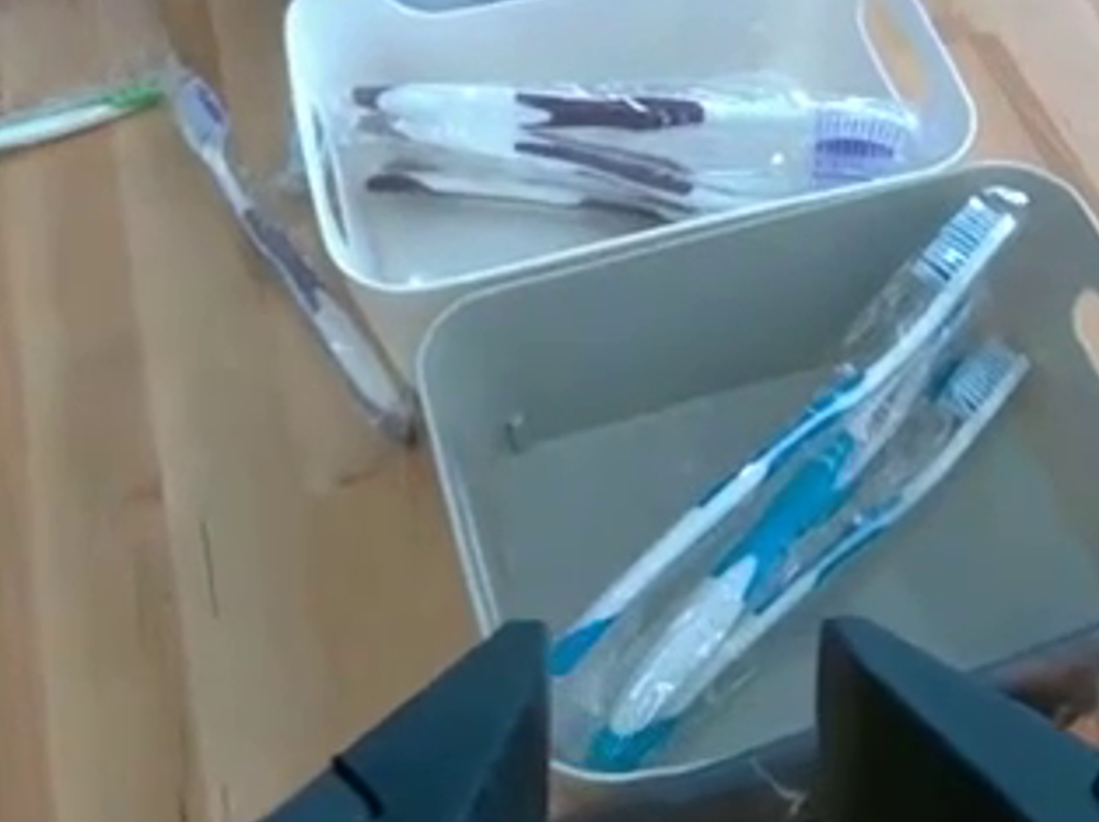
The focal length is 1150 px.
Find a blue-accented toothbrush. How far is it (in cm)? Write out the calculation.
Location: (922, 302)
Edge pixels: (566, 678), (1024, 196)
Size in pixels = sqrt((1024 - 566)^2 + (678 - 196)^2) = 665 px
Physical size ≈ 18.5 cm
Depth = focal length * physical size / size in pixels = 1150 * 18.5 / 665 = 32.0 cm
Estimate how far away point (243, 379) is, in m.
0.397
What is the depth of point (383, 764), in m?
0.075
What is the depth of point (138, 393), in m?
0.397
